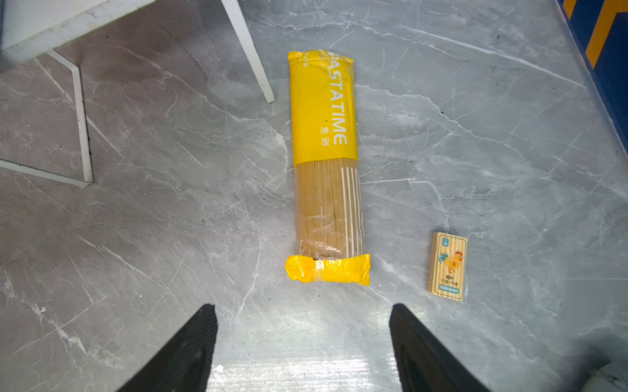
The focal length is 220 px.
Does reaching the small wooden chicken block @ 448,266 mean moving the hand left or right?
right
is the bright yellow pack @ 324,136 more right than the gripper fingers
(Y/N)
Y.
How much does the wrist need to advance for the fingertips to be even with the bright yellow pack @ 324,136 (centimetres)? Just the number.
19.1
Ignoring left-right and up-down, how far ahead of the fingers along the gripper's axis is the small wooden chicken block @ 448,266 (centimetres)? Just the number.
10.5
